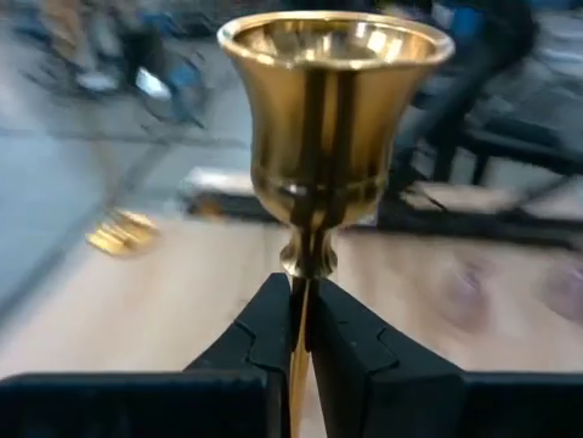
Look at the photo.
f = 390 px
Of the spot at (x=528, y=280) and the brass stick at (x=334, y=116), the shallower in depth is the brass stick at (x=334, y=116).
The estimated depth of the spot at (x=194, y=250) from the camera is 41 cm.
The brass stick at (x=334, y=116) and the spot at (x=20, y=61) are 562 cm apart.
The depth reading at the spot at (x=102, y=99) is 369 cm.
